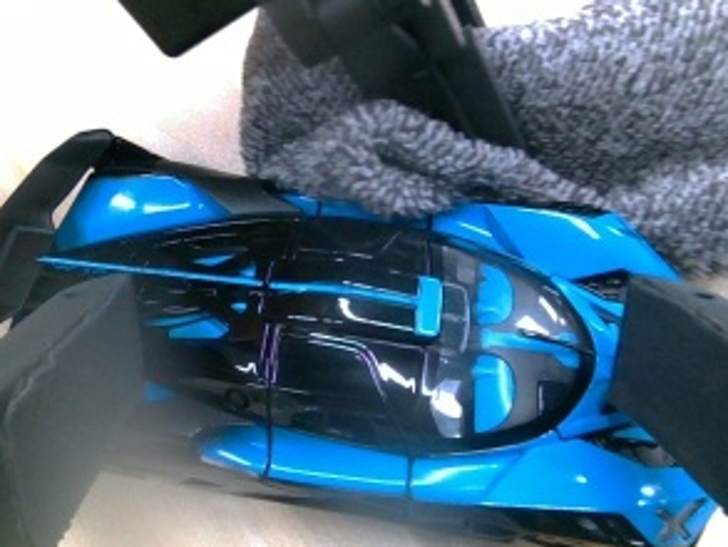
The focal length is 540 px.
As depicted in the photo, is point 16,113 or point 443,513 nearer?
point 443,513

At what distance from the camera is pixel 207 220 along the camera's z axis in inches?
4.39

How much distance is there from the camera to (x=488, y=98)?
0.11 m

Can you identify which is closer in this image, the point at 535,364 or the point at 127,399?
the point at 127,399

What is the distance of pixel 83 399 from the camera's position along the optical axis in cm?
6.7

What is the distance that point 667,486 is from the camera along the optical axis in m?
0.09

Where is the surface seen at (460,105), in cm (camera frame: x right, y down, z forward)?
(1.9, -3.3, 10.7)

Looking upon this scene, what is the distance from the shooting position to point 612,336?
0.10 m

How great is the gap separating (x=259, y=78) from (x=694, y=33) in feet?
0.29

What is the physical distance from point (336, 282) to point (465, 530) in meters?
0.05

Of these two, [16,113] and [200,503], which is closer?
[200,503]

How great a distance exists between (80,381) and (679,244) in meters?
0.12

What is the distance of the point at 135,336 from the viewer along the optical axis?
8.1 cm

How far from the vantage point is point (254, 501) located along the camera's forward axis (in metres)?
0.11

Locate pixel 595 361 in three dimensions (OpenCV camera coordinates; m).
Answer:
(0.042, 0.016, 0.103)

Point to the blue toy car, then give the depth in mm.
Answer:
(324, 354), 94 mm

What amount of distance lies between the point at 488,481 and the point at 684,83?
8.7 centimetres

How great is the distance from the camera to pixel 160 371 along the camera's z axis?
9.6 cm
